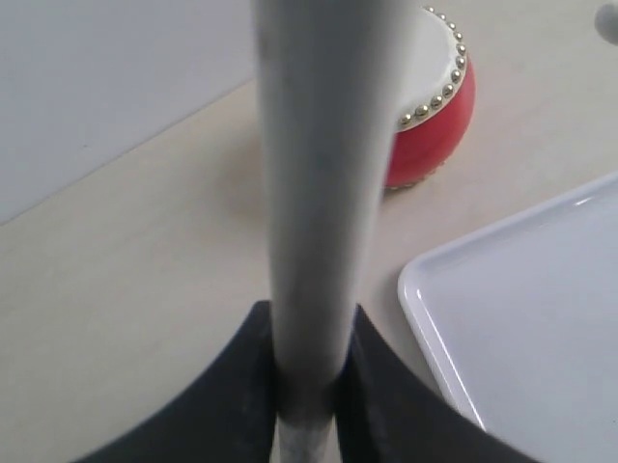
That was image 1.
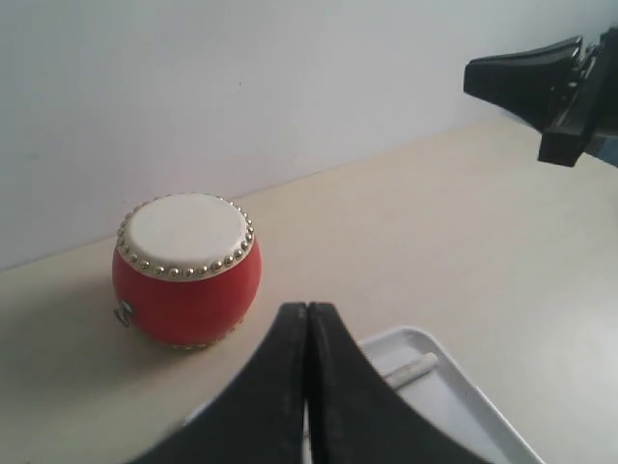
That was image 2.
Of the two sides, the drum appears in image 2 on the left.
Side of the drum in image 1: right.
